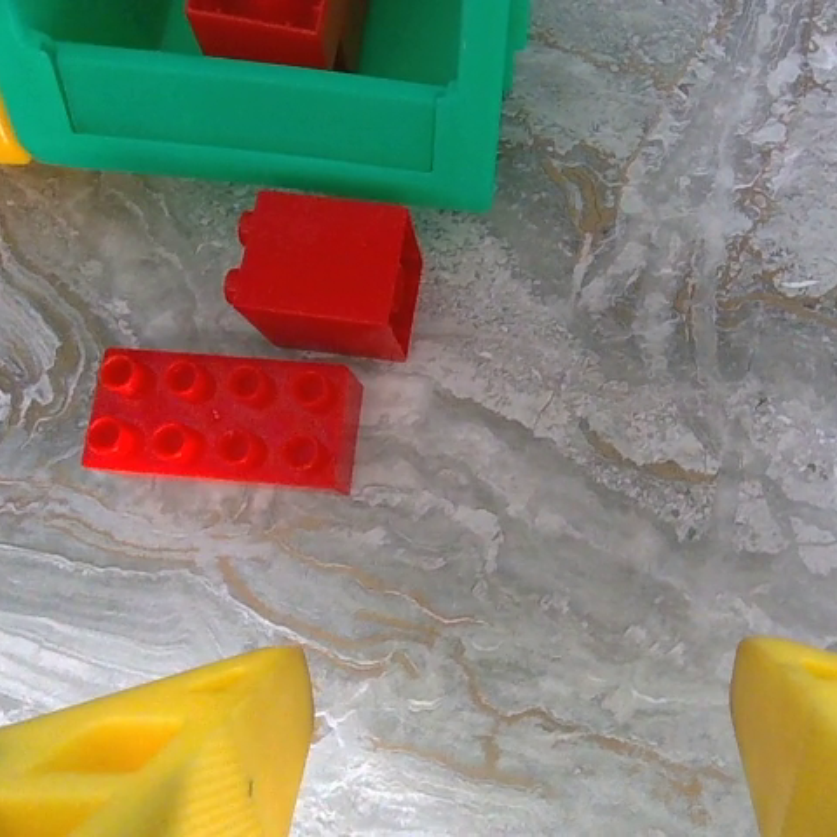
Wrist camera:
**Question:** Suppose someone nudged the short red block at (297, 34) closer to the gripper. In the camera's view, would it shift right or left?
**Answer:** right

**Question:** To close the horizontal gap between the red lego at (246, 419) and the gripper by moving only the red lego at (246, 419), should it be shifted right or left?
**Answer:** right

